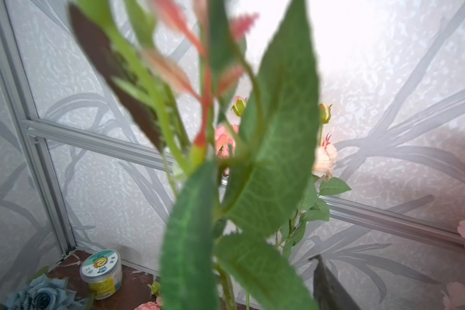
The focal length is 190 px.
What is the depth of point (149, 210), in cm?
53.7
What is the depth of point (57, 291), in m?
0.398
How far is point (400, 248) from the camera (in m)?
0.443
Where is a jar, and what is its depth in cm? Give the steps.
Position in the image: (100, 270)
Endpoints: (94, 254), (114, 293)
Size in pixels = sqrt((114 - 94)^2 + (293 - 254)^2) = 44 px
Real size ≈ 11.6 cm
Depth = focal length * real size / size in pixels = 190 * 11.6 / 44 = 50.1 cm
